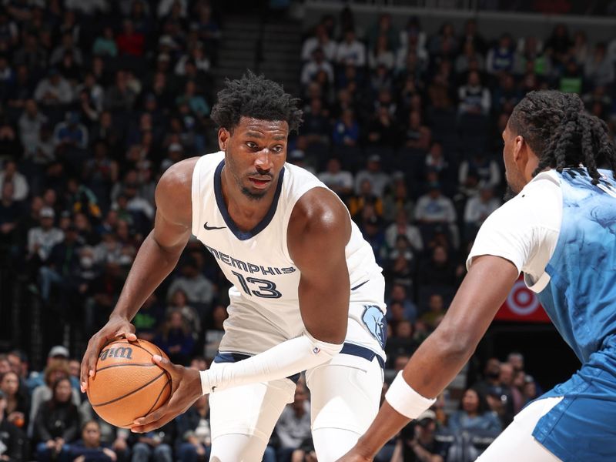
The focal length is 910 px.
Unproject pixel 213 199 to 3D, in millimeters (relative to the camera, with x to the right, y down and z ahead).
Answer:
(-415, -137, 4004)

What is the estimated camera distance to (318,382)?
13.1 ft

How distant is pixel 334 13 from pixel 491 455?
14.4m

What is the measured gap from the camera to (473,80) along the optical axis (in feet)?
46.0

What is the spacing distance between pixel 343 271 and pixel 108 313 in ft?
24.8

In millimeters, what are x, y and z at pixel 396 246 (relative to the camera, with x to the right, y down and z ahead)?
(1139, 192, 11648)

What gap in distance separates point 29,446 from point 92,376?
5.73m

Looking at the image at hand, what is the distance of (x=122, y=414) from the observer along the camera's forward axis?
362cm

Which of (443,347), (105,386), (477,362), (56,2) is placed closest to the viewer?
(443,347)

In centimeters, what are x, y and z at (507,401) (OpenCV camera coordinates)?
(215, 184, 983)

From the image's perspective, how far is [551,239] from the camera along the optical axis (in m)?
2.62

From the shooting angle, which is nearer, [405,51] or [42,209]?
[42,209]

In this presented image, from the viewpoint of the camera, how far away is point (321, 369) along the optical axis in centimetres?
399

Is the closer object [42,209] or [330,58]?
[42,209]

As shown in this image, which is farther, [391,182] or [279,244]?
[391,182]

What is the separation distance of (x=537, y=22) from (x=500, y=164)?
14.8 feet

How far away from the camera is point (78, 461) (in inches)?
343

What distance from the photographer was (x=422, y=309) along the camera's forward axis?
11.3 m

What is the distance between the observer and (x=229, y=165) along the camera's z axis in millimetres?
3875

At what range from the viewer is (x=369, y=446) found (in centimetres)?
254

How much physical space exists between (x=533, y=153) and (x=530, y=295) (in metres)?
8.51

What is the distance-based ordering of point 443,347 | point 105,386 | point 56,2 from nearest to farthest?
point 443,347 → point 105,386 → point 56,2

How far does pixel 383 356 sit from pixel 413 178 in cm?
900
